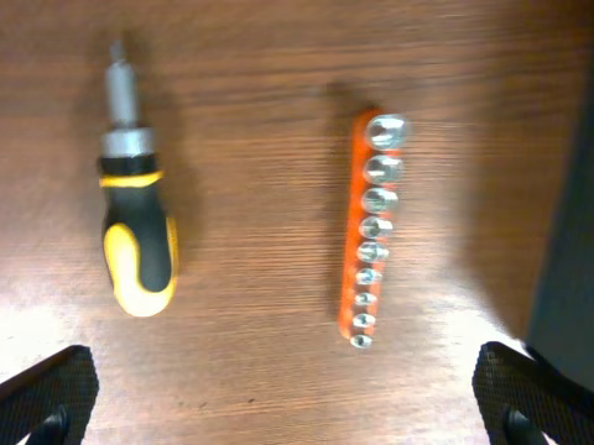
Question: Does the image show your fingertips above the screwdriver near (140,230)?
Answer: No

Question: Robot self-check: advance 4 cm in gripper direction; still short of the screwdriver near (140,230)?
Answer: Yes

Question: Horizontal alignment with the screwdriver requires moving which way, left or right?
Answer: Left

